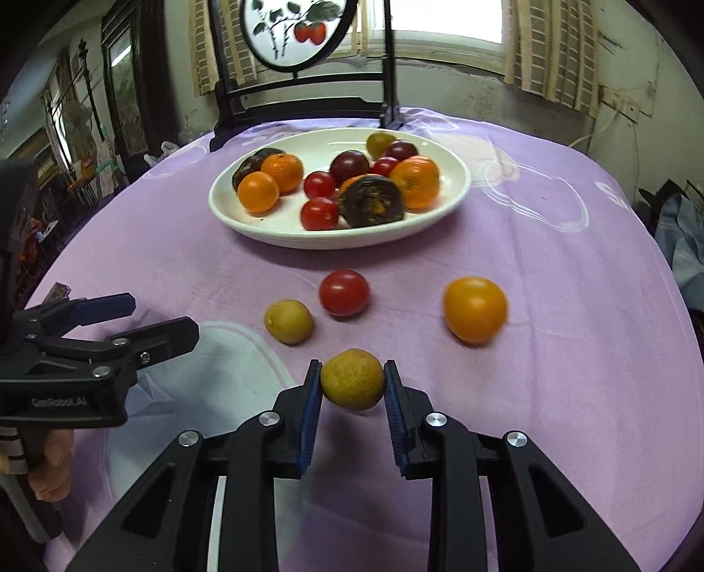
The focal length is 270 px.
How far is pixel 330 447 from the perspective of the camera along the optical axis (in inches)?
4.68

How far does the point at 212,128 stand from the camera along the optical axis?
113.4 cm

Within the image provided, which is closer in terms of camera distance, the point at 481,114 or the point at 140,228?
the point at 140,228

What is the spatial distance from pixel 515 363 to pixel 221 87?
0.646m

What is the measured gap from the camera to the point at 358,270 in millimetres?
191

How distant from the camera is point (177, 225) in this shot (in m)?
0.256

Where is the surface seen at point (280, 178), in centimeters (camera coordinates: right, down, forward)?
(-7.0, -11.6, 23.4)

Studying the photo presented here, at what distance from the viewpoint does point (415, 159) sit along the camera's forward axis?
208mm

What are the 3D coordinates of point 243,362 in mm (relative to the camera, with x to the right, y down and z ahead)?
(-66, 38, 150)

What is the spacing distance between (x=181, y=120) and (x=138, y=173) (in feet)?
1.522

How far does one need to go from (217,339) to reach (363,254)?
121mm

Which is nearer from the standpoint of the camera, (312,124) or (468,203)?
(468,203)

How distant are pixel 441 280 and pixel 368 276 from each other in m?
0.052

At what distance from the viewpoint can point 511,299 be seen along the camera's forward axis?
0.167 meters

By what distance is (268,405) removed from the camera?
0.439 feet

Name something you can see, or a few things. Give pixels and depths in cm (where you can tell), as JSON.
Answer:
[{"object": "glossy red tomato", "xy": [344, 293], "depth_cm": 15.3}, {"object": "smooth orange fruit", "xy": [475, 309], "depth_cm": 13.4}, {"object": "white oval plate", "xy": [247, 220]}]

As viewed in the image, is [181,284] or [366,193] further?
[181,284]

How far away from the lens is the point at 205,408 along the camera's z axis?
5.18 inches
